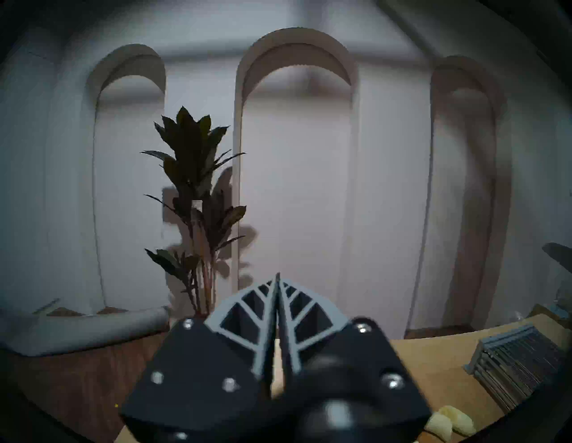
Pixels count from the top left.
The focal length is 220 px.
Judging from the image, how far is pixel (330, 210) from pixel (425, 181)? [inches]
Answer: 26.5 inches.
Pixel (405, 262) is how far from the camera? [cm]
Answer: 144.2 centimetres.
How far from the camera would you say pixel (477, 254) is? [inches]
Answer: 62.9 inches.
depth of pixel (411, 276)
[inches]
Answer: 57.2 inches.
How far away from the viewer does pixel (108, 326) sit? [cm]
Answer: 129.3 centimetres.
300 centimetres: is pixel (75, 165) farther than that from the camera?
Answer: Nope.
